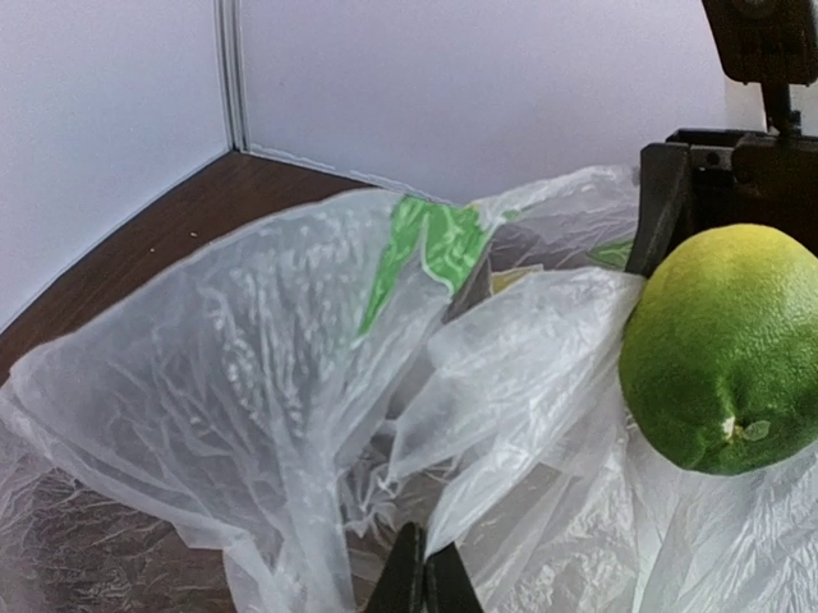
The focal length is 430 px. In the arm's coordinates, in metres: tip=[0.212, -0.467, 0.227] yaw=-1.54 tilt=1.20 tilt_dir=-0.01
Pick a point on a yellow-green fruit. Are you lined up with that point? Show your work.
Yellow-green fruit: pixel (720, 358)
Going straight down, the gripper lands: below the image
Error right in the image ≈ 0.061 m
Error up in the image ≈ 0.022 m
Image right, in the arm's axes = (cos(yaw), sin(yaw)) = (cos(-1.54), sin(-1.54)) = (0.031, -1.000)
Image up, in the arm's axes = (-sin(yaw), cos(yaw)) = (1.000, 0.031)
Move = error right × image right + error up × image up = 0.061 × (0.031, -1.000) + 0.022 × (1.000, 0.031) = (0.024, -0.060) m
Goal = tip + move = (0.212, -0.467) + (0.024, -0.060) = (0.236, -0.527) m
Length of the move = √(0.024² + (-0.060)²) = 0.065 m
Lined up (within 0.02 m)? 0.065 ≥ 0.02, so no
